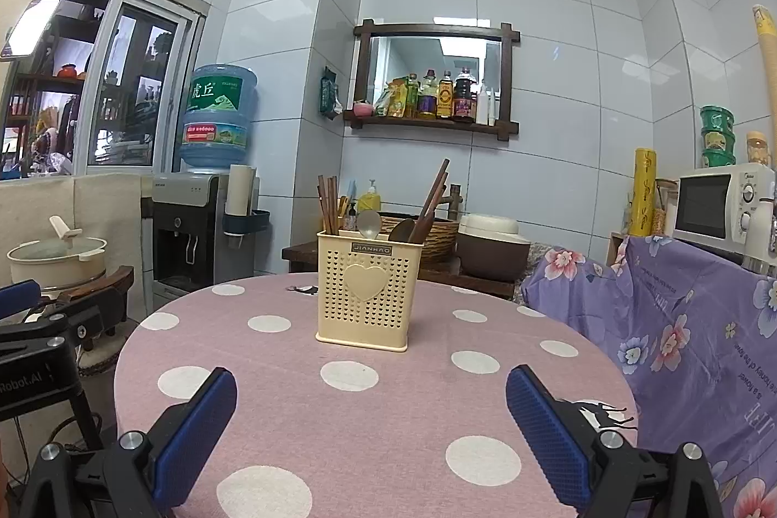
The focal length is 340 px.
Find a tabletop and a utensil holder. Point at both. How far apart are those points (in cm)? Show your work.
Tabletop: at (404, 412), depth ~ 33.2 cm
Utensil holder: at (363, 297), depth ~ 46.3 cm
Gap across the image ~ 12.2 cm
Depth gap = 46.3 - 33.2 = 13.1 cm
Total distance = sqrt(gap across the image**2 + depth gap**2) = sqrt(12.2**2 + 13.1**2) = 17.9 cm
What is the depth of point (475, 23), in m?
1.211
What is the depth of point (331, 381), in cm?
38.1
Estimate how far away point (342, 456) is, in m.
0.259
